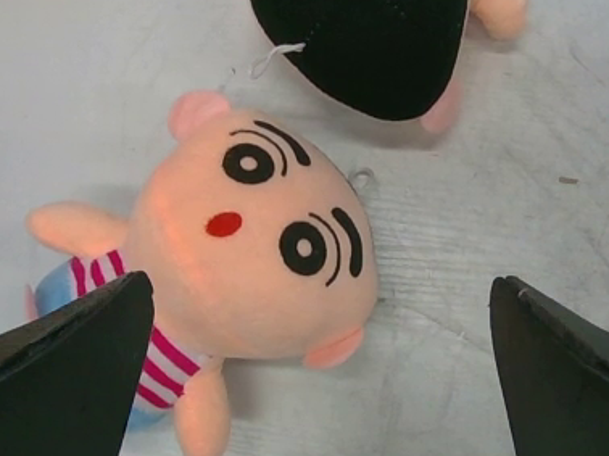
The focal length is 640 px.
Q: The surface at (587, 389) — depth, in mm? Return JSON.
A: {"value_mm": 90}
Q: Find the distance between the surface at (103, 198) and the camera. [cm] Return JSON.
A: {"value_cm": 37.2}
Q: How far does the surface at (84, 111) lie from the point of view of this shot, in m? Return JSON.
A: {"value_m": 0.382}
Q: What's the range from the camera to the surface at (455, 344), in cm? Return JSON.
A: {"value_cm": 33.6}
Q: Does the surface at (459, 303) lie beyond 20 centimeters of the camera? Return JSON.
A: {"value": true}
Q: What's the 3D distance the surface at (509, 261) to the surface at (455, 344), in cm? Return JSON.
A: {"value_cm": 5.4}
